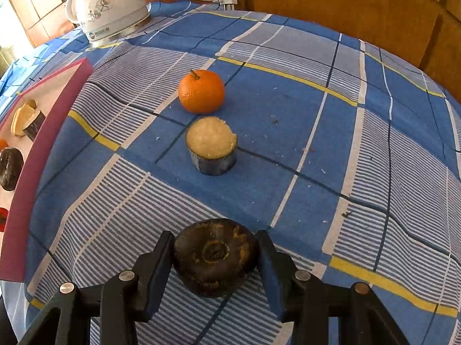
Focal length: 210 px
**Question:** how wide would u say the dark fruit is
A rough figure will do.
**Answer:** Somewhere near 0.04 m.

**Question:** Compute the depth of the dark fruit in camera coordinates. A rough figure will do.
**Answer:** It's about 0.10 m away.

